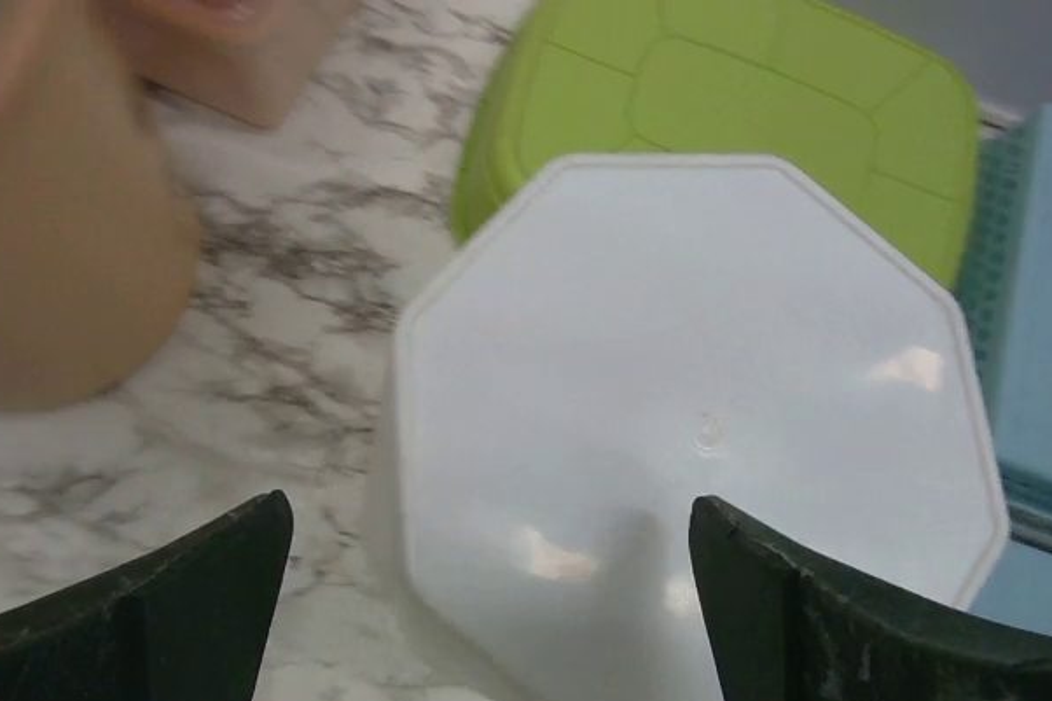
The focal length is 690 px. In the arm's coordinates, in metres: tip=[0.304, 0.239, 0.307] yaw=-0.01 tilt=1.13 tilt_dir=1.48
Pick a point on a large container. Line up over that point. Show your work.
Large container: pixel (74, 236)
Going straight down, the gripper lands at: (477, 522)
Gap right in the image ~ -0.162 m
Gap up in the image ~ 0.136 m
Image right, in the arm's axes = (cos(yaw), sin(yaw)) = (cos(-0.01), sin(-0.01)) = (1.000, -0.010)
Image up, in the arm's axes = (-sin(yaw), cos(yaw)) = (0.010, 1.000)
Move = gap right * image right + gap up * image up = -0.162 * (1.000, -0.010) + 0.136 * (0.010, 1.000) = (-0.161, 0.138) m
Goal = tip + move = (0.304, 0.239) + (-0.161, 0.138) = (0.143, 0.377) m
Distance to move = sqrt((-0.161)**2 + 0.138**2) = 0.212 m
Lined up before the move (within 0.02 m)? 0.212 >= 0.02, so no
